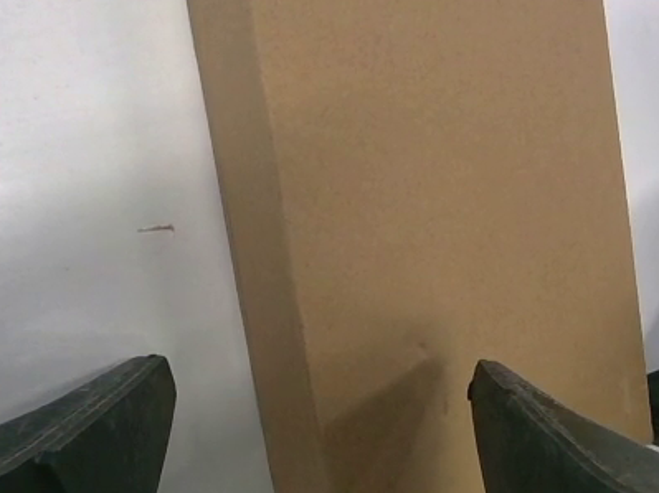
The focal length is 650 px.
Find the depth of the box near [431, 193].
16.1 centimeters
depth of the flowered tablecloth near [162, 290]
Not in frame
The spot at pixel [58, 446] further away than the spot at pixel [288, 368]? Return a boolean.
False
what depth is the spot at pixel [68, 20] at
14.6 centimeters
